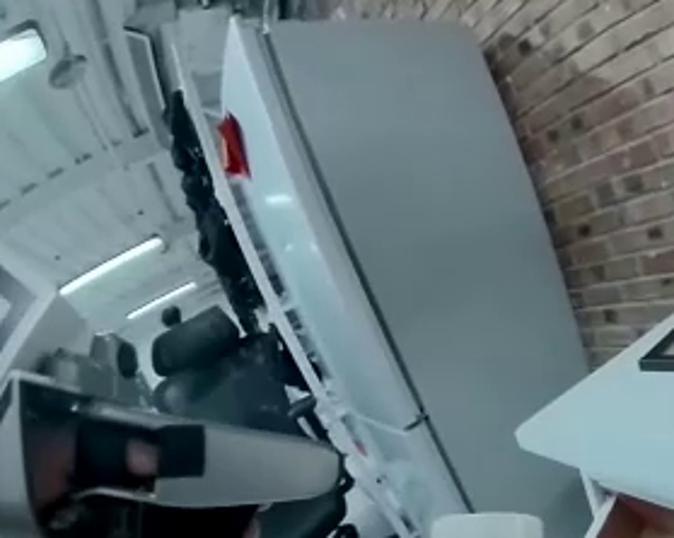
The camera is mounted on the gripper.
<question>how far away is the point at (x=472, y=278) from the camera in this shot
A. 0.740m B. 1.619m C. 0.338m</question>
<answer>A</answer>
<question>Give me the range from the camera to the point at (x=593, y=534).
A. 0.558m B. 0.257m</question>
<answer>B</answer>
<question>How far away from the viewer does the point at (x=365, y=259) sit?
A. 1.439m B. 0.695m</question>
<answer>B</answer>
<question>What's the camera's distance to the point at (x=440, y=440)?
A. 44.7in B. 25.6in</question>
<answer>B</answer>
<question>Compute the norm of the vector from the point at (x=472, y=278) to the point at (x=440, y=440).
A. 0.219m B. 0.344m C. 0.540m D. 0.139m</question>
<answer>B</answer>
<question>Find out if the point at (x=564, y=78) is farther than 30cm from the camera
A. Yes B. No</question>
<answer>A</answer>
